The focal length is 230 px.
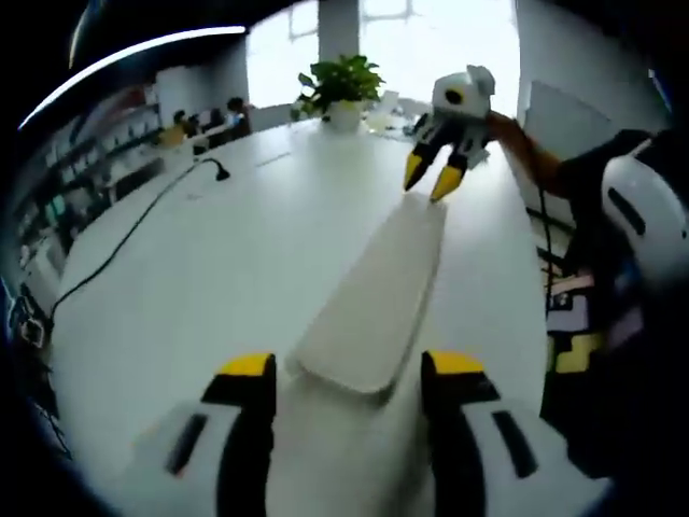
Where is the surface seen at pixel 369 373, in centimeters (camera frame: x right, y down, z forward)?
(1.2, 7.3, 12.7)

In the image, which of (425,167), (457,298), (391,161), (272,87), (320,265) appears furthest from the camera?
(272,87)

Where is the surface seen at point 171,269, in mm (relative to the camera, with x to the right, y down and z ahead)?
(-216, 16, 208)

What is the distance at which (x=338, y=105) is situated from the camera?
76.5cm

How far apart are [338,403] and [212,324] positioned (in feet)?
0.39

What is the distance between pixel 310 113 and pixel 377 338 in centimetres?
98.4

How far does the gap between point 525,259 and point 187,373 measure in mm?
349

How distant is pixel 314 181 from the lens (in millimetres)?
374

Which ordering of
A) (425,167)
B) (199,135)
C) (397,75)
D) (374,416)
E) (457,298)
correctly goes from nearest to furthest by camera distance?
1. (374,416)
2. (457,298)
3. (425,167)
4. (397,75)
5. (199,135)

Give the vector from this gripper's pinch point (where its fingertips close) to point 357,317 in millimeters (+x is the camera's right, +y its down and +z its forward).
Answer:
(8, -5, 41)

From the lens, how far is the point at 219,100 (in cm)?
324.2

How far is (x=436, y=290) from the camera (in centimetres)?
18.1

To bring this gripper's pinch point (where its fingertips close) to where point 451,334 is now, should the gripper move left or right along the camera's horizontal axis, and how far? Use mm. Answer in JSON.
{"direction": "right", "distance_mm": 76}

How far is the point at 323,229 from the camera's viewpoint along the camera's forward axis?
0.25 metres

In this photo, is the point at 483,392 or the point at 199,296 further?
the point at 199,296

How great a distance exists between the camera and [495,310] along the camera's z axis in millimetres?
158

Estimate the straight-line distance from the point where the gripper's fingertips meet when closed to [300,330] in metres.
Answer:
0.05

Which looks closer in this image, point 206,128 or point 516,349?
point 516,349

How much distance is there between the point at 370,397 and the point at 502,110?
2.62 m

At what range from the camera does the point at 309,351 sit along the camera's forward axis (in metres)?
0.14

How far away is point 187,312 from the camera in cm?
16.3

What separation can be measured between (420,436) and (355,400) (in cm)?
4.6

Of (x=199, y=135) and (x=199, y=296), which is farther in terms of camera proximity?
(x=199, y=135)

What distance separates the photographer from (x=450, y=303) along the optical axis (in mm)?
169

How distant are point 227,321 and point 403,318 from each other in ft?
0.46

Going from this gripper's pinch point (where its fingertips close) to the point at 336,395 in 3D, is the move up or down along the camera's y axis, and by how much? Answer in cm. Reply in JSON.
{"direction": "down", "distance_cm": 3.5}

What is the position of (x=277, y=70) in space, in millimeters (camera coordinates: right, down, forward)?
(-1177, -2957, 2535)
